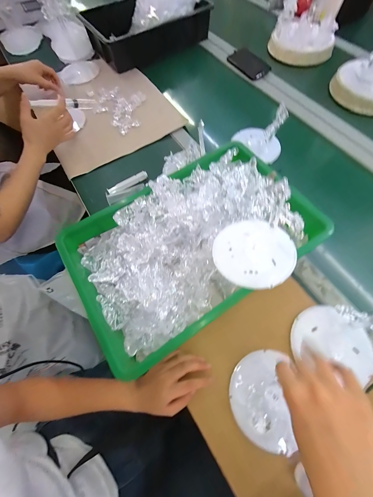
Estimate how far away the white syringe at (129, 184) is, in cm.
52.5
